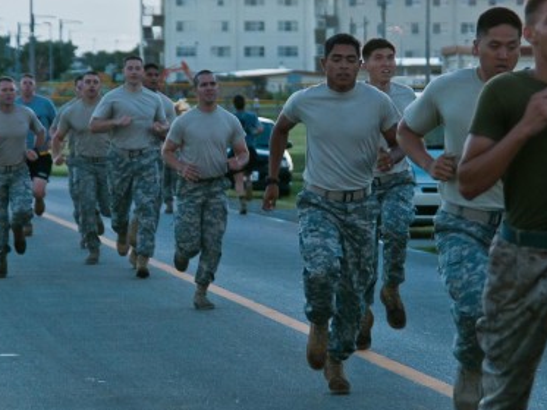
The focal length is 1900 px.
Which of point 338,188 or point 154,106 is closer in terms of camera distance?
point 338,188

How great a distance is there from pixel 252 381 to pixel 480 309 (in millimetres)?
2563

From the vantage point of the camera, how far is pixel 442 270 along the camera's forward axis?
9.10 meters

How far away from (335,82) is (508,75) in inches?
158

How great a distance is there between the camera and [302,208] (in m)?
10.8

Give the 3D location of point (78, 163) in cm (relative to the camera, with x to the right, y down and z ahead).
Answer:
(-214, -46, 2090)

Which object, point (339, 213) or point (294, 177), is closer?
point (339, 213)

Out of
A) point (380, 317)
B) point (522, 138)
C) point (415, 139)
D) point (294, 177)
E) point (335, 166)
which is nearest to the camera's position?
point (522, 138)

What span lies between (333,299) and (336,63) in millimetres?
1314

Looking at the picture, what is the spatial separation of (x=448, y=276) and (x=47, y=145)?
1197cm

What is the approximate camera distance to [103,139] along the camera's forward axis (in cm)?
2081

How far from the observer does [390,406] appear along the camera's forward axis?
9981mm

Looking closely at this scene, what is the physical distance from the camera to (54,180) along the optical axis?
1674 inches

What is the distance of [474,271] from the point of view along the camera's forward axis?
8.89m

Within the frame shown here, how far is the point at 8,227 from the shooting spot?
1848cm

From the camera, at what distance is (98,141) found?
68.4ft

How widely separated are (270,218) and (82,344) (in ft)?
50.7

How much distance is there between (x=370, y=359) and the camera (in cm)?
1188

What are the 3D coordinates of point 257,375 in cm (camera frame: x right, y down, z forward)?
(-9, 100, 1121)

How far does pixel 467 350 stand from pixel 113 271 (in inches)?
407

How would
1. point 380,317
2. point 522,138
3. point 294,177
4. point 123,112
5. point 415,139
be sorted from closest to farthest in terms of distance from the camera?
point 522,138 → point 415,139 → point 380,317 → point 123,112 → point 294,177

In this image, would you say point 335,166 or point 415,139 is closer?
point 415,139

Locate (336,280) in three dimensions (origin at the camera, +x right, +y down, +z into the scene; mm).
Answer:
(349, 419, 10560)
